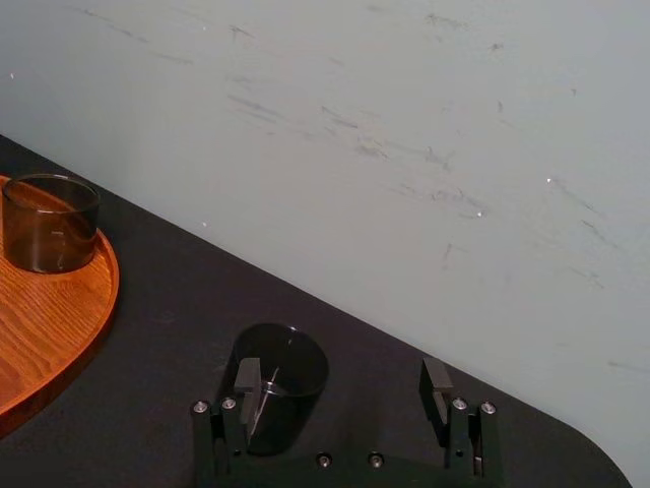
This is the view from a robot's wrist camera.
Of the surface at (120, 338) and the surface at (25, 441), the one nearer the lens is the surface at (25, 441).
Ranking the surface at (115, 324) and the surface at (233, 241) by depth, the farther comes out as the surface at (233, 241).
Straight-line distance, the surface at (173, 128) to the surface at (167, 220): 11.1 centimeters.
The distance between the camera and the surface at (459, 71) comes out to 34.9 centimeters.
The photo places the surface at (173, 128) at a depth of 44.8 centimeters.
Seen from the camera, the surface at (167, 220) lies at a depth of 49.1 centimeters.
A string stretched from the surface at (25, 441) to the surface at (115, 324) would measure 10.5 centimeters.
